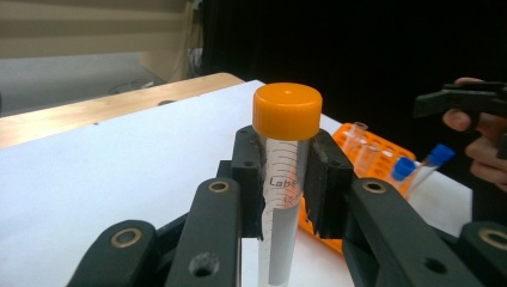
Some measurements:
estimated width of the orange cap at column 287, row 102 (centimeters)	2
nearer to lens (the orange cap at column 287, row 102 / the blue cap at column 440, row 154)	orange cap
